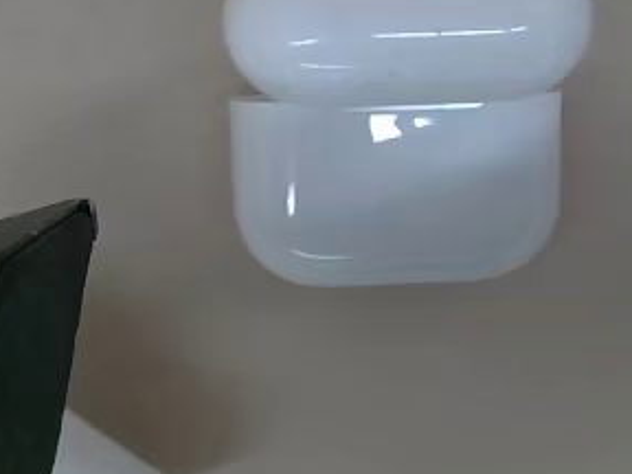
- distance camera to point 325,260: 12 cm
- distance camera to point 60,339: 9 cm
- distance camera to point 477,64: 11 cm
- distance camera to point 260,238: 12 cm
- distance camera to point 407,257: 12 cm
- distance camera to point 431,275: 12 cm
